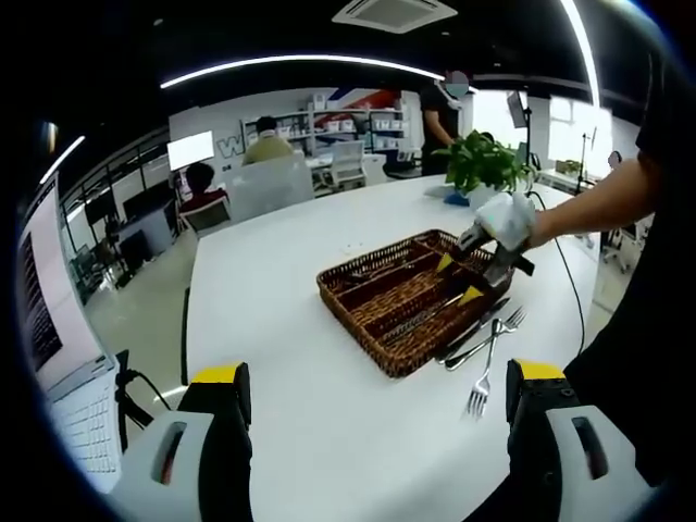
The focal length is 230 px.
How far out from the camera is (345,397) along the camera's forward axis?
0.894 ft

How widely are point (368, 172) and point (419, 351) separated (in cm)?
301.2

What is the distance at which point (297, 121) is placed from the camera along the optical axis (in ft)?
13.96

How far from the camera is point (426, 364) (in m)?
0.31

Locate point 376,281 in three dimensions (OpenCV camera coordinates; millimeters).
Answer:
(14, 24, 441)

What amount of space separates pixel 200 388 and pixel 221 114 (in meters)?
5.69

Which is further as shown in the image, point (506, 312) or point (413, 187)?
point (413, 187)

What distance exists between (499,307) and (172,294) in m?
2.85

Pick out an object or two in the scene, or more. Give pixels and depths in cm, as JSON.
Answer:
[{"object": "potted plant", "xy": [479, 165], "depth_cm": 70.2}]

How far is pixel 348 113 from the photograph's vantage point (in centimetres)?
459.4

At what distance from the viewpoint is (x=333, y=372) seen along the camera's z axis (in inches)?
12.11

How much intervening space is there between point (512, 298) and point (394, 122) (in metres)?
5.84

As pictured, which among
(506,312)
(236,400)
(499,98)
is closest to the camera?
(236,400)

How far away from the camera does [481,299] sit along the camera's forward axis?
363 millimetres

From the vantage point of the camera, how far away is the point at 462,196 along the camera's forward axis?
0.91 metres

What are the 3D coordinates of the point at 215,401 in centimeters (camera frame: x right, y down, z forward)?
(-6.1, 5.3, 6.5)

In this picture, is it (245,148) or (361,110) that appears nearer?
(245,148)

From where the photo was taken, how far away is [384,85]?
4439 mm
